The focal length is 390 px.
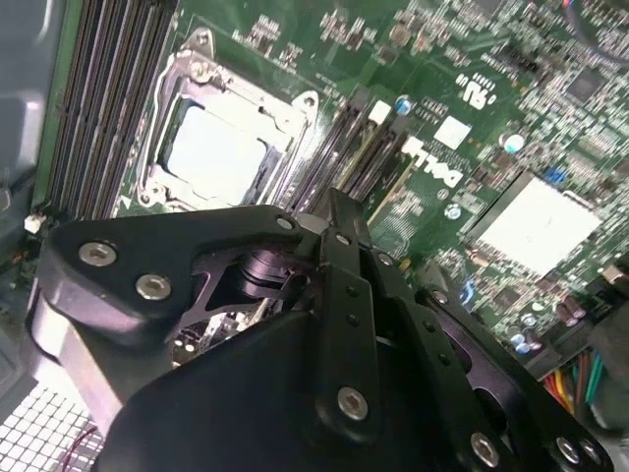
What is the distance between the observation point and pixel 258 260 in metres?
0.113

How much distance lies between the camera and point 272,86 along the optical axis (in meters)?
0.184

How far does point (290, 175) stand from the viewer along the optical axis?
7.96 inches

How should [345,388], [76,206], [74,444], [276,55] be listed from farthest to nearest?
[76,206]
[74,444]
[276,55]
[345,388]

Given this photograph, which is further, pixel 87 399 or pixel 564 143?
pixel 564 143

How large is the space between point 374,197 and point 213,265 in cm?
12.3

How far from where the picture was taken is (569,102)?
174 millimetres

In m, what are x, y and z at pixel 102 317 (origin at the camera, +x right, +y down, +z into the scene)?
(-0.036, 0.015, 0.067)

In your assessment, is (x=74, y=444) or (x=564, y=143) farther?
(x=74, y=444)

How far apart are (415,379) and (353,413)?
0.088 feet

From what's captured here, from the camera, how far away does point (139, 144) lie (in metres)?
0.206

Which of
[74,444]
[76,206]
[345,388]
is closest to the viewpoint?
[345,388]

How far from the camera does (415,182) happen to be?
200mm

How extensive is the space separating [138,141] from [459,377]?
0.191 metres

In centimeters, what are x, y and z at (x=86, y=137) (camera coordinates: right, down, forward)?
(-11.9, -5.1, 20.4)

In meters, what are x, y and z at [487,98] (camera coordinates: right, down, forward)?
(0.080, -0.061, 0.177)

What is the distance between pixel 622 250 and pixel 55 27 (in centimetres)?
30.4

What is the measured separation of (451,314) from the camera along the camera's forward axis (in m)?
0.117

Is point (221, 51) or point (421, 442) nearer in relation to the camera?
point (421, 442)

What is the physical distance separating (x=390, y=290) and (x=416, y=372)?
3.2 cm

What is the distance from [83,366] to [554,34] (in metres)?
0.201

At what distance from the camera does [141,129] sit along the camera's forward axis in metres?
0.201

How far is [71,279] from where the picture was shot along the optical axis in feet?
0.215
